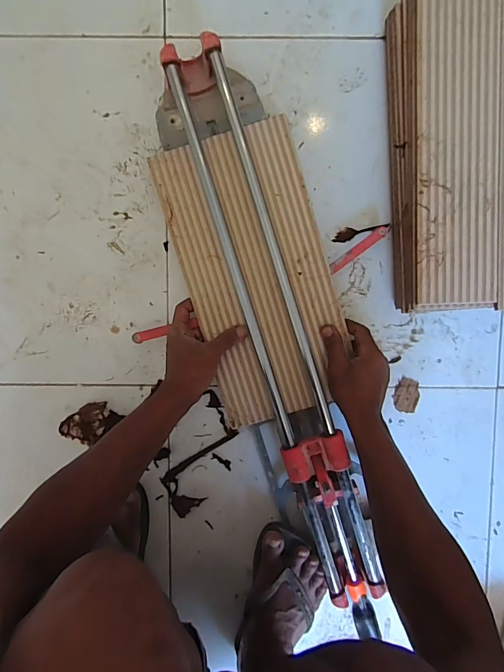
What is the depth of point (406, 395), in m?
0.565
